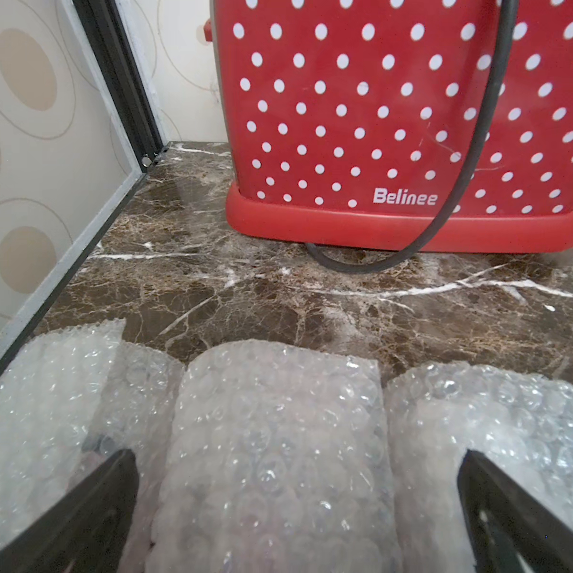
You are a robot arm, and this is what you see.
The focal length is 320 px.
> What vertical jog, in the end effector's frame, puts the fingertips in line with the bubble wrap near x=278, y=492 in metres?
Down by 0.010 metres
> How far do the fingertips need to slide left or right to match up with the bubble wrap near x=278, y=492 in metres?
Left by 0.006 metres
